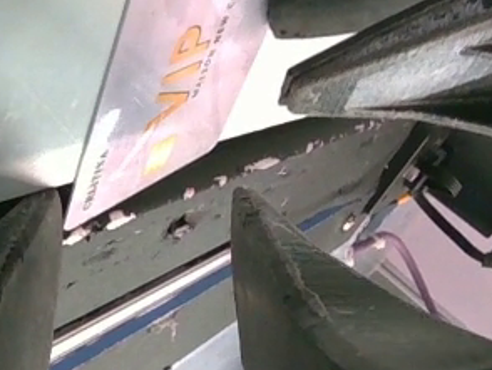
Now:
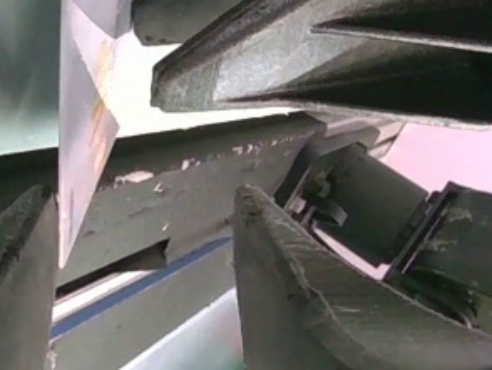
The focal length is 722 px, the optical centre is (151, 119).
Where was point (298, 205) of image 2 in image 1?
[412, 174]
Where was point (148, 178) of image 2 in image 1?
[274, 164]
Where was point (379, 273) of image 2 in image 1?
[484, 246]
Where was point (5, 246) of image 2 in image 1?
on the gripper
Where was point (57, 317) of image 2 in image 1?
[179, 288]
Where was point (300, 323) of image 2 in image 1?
on the gripper
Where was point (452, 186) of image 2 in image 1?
out of view
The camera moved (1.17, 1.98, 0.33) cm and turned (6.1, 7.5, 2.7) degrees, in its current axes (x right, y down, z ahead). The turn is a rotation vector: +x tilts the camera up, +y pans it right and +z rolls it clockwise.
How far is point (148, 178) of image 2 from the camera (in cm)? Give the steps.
Same point in image 1: (274, 164)
Lens distortion: small
With the camera's turn undone = (274, 164) rotated by (-6.1, -7.5, -2.7) degrees = (183, 237)
Parallax in y = 237 − 178 = 59 px
Pixels from centre = 237 − 119 = 118 px
Depth = (focal length × move down − pixels from centre × move ahead) ÷ parallax = (722 × 1.98 − 118 × 0.33) ÷ 59 = (1429.56 − 38.94) ÷ 59 = 1390.62 ÷ 59 = 23.6 cm
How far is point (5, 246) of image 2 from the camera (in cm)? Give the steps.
Same point in image 1: it moves with the camera, so can't triangulate
Estimated depth ≈ 10.9 cm
